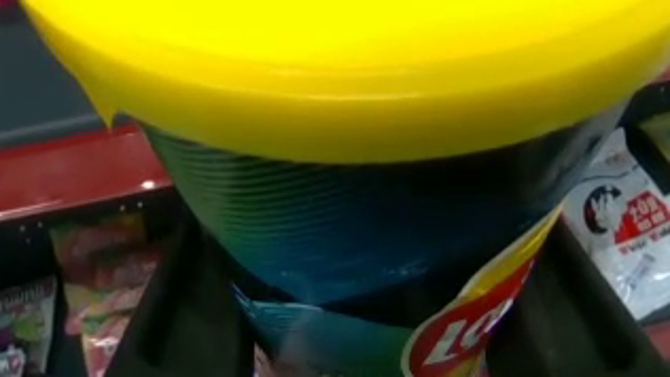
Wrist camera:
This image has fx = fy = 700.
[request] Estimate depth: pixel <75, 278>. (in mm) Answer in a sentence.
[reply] Pixel <75, 278> sits 810 mm from the camera.
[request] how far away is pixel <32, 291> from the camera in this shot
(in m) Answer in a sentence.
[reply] The depth of pixel <32, 291> is 0.808 m.
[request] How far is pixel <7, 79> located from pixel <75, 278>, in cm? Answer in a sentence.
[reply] From pixel <7, 79> to pixel <75, 278> it is 43.9 cm.
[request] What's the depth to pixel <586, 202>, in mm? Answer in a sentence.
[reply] Pixel <586, 202> has a depth from the camera of 807 mm.
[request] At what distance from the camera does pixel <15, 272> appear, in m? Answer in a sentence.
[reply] Looking through the camera, pixel <15, 272> is about 0.838 m away.
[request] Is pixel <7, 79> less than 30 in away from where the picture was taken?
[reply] Yes.
